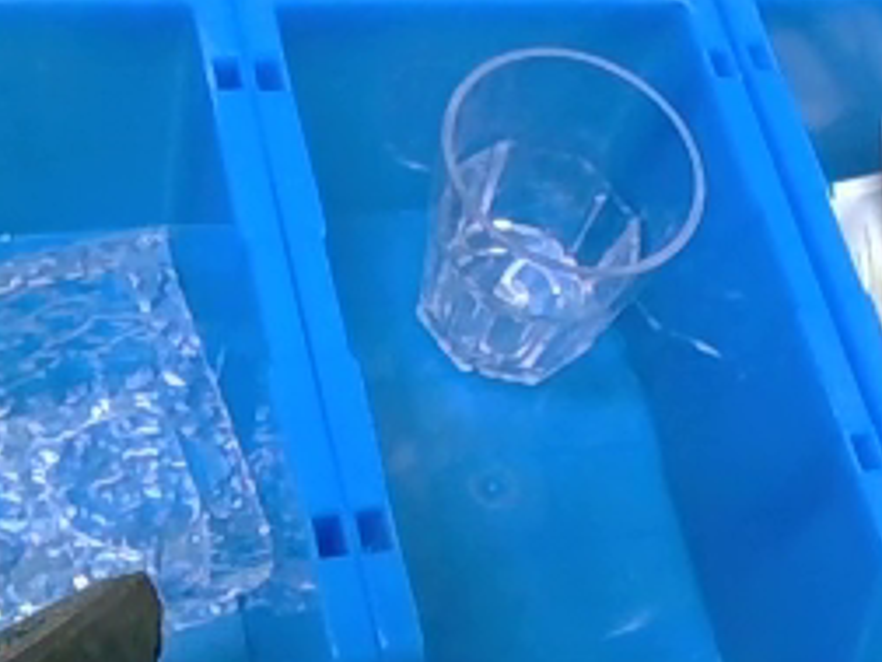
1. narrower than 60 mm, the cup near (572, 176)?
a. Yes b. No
b. No
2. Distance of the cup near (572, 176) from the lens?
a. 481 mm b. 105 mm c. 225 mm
a. 481 mm
